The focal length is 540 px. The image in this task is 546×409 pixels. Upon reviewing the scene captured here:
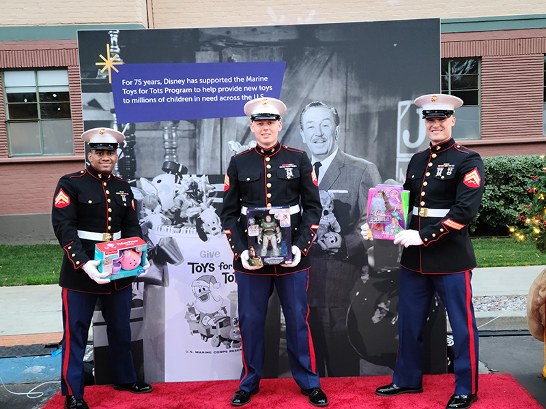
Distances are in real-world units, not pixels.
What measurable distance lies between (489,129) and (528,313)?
8546 mm

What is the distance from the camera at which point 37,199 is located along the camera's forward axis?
1176 centimetres

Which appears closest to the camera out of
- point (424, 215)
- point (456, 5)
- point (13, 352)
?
point (424, 215)

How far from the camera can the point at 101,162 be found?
3765 mm

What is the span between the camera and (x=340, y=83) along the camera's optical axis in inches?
159

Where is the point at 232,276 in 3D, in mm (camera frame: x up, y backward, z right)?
(-558, -4191, -313)

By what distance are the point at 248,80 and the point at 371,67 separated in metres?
0.93

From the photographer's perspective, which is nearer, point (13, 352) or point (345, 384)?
point (345, 384)

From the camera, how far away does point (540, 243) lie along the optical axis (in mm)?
4049

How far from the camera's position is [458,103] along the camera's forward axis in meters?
3.57

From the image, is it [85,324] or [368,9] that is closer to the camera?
[85,324]

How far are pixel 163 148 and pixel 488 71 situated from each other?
31.4 ft

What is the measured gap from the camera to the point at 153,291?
423 centimetres

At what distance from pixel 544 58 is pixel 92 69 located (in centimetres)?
1075

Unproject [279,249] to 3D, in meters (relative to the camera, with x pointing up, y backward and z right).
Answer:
(-0.29, -3.46, 0.04)

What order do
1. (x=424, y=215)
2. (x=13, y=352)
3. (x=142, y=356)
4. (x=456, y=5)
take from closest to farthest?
(x=424, y=215) → (x=142, y=356) → (x=13, y=352) → (x=456, y=5)

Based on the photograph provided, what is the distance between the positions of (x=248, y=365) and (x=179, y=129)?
1.82 metres

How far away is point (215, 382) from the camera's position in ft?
13.7

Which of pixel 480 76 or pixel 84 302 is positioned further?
pixel 480 76

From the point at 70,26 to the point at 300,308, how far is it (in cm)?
999

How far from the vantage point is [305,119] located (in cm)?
409

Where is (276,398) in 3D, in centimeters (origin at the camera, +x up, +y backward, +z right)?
(-137, -379, 2)

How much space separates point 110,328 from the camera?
391cm
